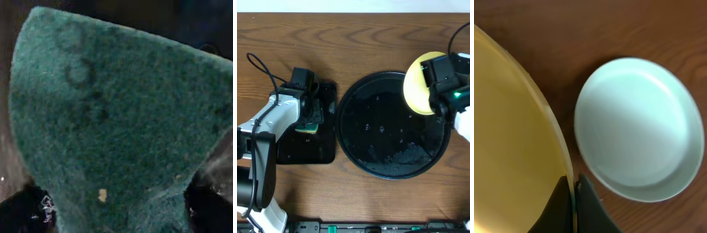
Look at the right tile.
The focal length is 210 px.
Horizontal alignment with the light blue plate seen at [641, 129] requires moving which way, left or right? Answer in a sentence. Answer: For the light blue plate seen at [641, 129], it's right.
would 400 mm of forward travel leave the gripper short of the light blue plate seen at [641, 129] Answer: no
